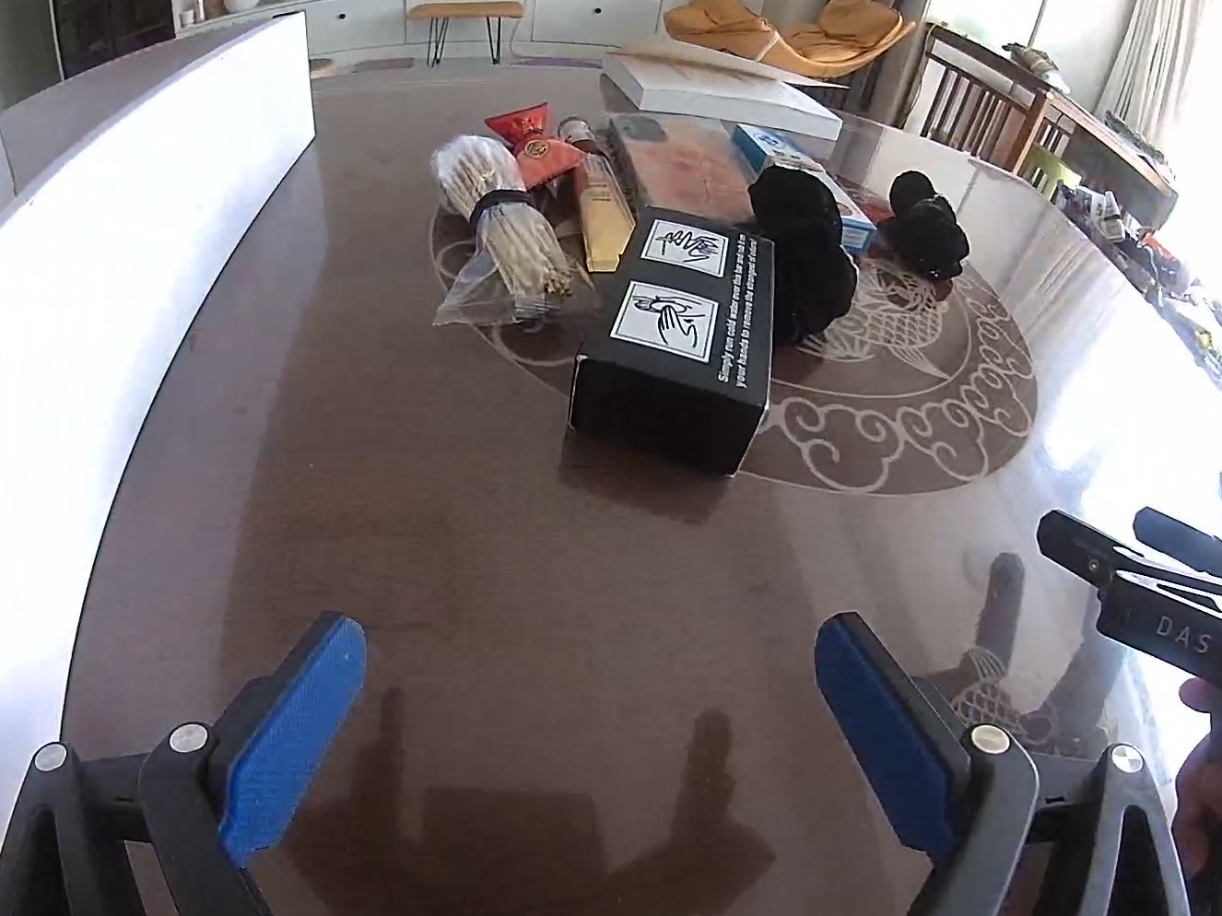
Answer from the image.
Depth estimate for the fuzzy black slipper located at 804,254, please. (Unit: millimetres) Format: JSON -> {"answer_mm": 219}
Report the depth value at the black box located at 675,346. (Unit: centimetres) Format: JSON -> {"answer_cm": 17.0}
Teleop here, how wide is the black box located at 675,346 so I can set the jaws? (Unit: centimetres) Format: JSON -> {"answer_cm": 5.5}
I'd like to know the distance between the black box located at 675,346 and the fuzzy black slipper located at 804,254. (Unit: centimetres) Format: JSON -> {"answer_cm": 9.8}
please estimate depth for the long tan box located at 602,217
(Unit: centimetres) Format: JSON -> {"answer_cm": 26.3}
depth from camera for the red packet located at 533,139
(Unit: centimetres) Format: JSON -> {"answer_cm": 27.6}
